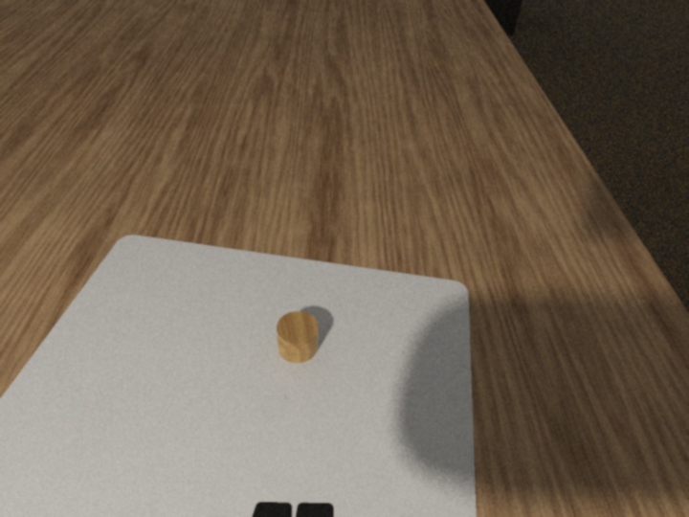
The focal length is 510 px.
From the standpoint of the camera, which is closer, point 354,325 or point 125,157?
point 354,325

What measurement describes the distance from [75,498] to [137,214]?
0.760 feet

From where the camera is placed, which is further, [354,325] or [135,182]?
[135,182]

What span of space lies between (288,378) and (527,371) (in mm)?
153

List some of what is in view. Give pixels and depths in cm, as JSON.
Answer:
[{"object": "cylinder", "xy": [298, 336], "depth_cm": 31.1}]

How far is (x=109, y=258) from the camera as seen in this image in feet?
1.250

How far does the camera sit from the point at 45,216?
1.358 ft

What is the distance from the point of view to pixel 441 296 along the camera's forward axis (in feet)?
1.213

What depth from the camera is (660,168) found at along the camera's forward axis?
5.993 ft

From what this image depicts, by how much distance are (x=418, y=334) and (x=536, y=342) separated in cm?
8.0

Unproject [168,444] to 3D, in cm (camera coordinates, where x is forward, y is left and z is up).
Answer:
(27.8, 9.6, -10.2)

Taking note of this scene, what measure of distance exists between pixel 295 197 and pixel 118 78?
318mm

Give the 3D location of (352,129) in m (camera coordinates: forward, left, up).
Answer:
(0.544, -0.009, 0.138)

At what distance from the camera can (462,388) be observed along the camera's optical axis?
314mm

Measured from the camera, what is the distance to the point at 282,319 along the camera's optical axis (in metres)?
0.320

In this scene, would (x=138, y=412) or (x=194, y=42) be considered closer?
(x=138, y=412)

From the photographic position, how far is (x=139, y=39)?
0.696 meters

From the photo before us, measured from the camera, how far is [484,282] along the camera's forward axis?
383 millimetres
